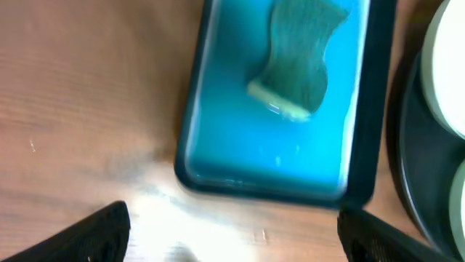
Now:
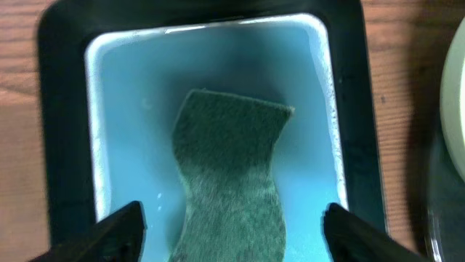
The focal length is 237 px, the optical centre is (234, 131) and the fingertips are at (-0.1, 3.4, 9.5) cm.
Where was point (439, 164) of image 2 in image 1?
[410, 91]
